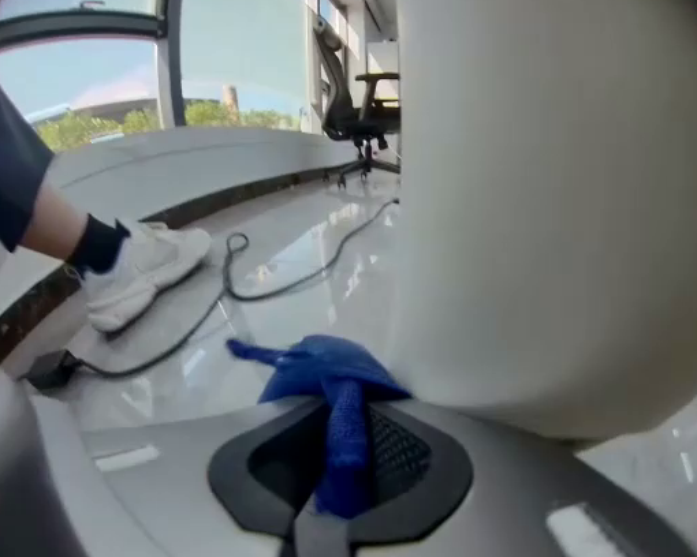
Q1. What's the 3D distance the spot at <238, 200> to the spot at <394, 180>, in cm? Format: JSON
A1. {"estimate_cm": 101.9}

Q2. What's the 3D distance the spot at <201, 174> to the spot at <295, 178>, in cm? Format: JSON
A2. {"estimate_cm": 74.6}

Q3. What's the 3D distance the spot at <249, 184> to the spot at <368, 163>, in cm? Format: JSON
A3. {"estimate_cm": 77.5}

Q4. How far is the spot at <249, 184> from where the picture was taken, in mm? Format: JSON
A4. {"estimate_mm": 992}

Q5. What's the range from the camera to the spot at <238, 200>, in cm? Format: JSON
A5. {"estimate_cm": 93.9}

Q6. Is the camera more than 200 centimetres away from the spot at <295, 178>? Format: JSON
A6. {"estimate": false}

